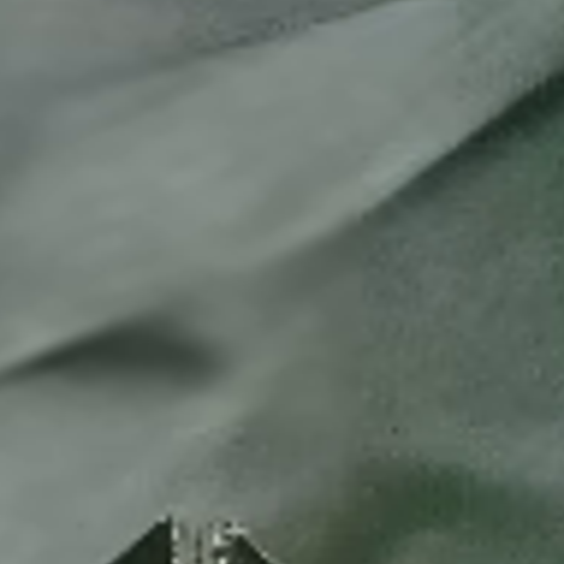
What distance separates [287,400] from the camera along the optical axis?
25.0cm

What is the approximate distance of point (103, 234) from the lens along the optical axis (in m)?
0.216

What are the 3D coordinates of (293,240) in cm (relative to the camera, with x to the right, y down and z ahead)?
(0.2, -0.7, 23.9)

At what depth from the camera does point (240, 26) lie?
0.713 ft

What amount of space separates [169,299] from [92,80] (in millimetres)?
40

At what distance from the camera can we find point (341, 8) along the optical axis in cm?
22.8

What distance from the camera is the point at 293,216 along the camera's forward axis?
23.7 cm

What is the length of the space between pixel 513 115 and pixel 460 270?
0.029 metres

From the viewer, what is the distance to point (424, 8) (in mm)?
238

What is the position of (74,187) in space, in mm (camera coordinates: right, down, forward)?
(-30, -14, 209)

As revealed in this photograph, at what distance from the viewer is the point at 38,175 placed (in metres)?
0.205

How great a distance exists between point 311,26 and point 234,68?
0.050 ft

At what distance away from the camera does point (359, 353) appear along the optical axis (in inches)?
10.12

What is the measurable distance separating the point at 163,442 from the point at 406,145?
0.065 metres

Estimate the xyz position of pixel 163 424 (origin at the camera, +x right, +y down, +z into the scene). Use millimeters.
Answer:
(-20, 24, 236)

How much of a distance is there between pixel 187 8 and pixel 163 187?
27 mm

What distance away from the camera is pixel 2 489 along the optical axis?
221mm
